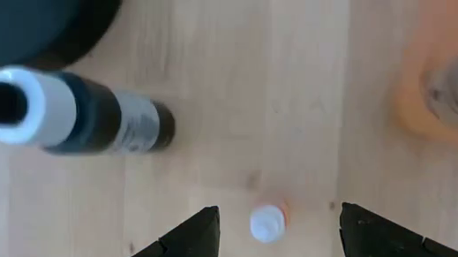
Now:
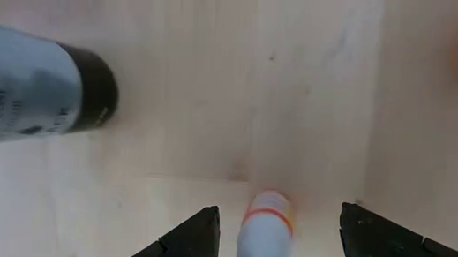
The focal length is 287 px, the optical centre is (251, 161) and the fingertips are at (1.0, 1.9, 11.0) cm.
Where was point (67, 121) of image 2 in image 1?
[149, 144]
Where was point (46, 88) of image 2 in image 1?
[145, 124]
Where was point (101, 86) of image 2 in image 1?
[167, 123]
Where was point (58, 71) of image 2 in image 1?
[150, 114]
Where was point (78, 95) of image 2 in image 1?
[157, 129]
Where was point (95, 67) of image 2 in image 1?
[165, 112]
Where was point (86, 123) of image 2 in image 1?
[158, 145]
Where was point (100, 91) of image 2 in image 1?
[166, 126]
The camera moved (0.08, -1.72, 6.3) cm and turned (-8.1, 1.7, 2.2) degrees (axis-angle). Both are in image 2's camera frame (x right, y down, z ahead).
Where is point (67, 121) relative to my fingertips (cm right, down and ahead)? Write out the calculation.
In image 1: (149, 144)
Lens distortion: small
With the camera's turn undone = (149, 144) rotated by (8.1, -1.7, -2.2) degrees = (136, 106)
Shift in x = 136 - 67 = 69 px
Pixels from centre = 136 - 251 = -115 px
Depth = (focal length · move right - pixels from centre · move ahead) / shift = (287 · 0.08 - (-115) · 6.3) / 69 = (22.96 - (-724.5)) / 69 = 747.46 / 69 = 10.8 cm
Right of the camera = (x - centre x) · depth / focal length = (67 - 251) · 10.8 / 287 = -6.9 cm
Down from the camera = (y - centre y) · depth / focal length = (121 - 161) · 10.8 / 287 = -1.5 cm
From the fingertips = (right, down, depth) - fingertips = (-6.9, -1.5, 10.8) - (1.0, 1.9, 11.0) = (-7.9, -3.4, -0.2) cm
If I closed now, would that point be between the fingertips? no
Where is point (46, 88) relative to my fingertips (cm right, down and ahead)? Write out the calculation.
In image 1: (145, 124)
Lens distortion: small
With the camera's turn undone = (145, 124) rotated by (8.1, -1.7, -2.2) degrees = (130, 86)
Shift in x = 130 - 46 = 84 px
Pixels from centre = 130 - 251 = -121 px
Depth = (focal length · move right - pixels from centre · move ahead) / shift = (287 · 0.08 - (-121) · 6.3) / 84 = (22.96 - (-762.3)) / 84 = 785.26 / 84 = 9.3 cm
Right of the camera = (x - centre x) · depth / focal length = (46 - 251) · 9.3 / 287 = -6.6 cm
Down from the camera = (y - centre y) · depth / focal length = (88 - 161) · 9.3 / 287 = -2.4 cm
From the fingertips = (right, down, depth) - fingertips = (-6.6, -2.4, 9.3) - (1.0, 1.9, 11.0) = (-7.6, -4.3, -1.7) cm
If I closed now, would that point be between the fingertips? no
